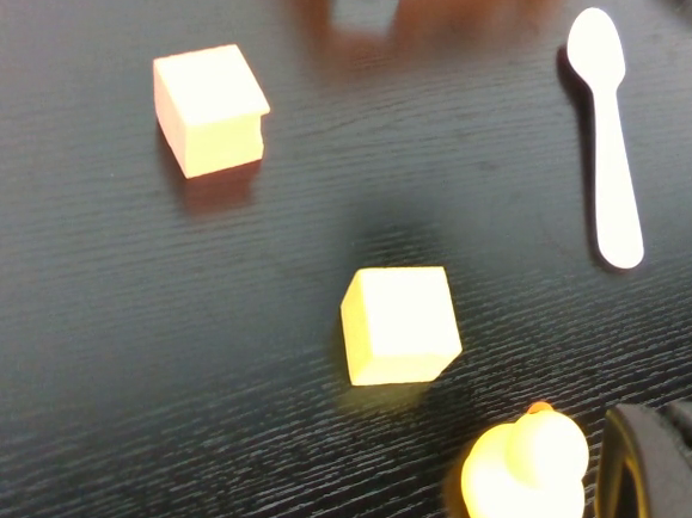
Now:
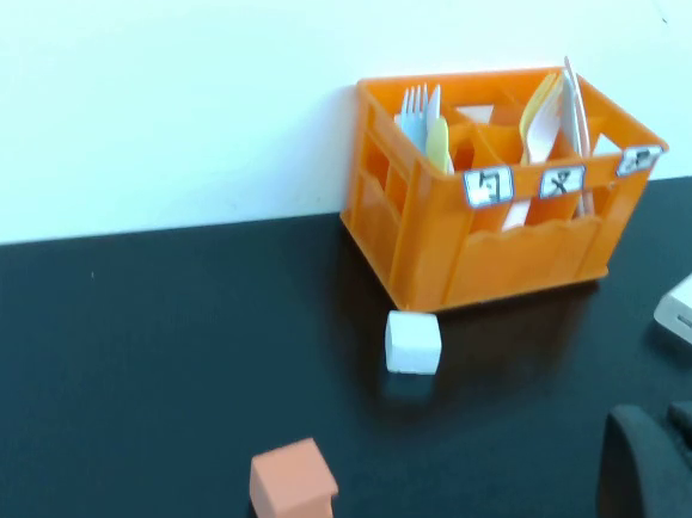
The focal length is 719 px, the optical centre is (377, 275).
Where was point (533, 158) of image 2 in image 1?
out of view
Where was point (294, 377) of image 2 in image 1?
out of view
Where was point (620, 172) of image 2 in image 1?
out of view
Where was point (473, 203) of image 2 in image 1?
out of view
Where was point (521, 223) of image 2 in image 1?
out of view
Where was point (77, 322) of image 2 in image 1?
out of view
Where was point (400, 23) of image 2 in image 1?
out of view
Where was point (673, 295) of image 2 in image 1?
out of view
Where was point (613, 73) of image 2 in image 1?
out of view
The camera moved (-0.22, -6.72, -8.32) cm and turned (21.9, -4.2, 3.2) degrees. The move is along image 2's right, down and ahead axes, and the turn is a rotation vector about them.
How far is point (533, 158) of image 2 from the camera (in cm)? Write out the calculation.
Match in image 1: out of view, so can't triangulate
Depth: about 57.5 cm
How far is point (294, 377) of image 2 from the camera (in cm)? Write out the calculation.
Match in image 1: out of view, so can't triangulate
Depth: about 51.2 cm
